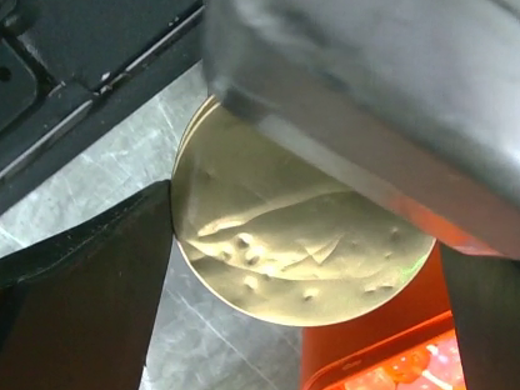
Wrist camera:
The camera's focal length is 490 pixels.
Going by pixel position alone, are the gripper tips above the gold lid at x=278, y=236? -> yes
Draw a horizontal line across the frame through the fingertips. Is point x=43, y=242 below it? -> yes
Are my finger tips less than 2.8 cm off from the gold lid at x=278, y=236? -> yes
